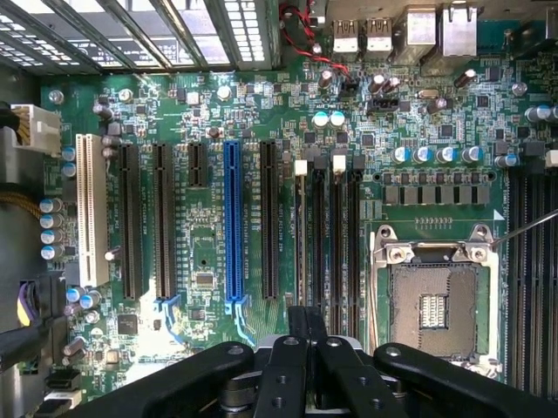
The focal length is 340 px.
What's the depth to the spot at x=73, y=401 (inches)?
About 8.0 inches
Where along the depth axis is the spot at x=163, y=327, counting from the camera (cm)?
About 20.6 centimeters
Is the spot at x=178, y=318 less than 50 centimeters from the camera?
Yes
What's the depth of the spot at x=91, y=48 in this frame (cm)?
About 17.0 centimeters
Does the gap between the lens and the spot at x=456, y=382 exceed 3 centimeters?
Yes
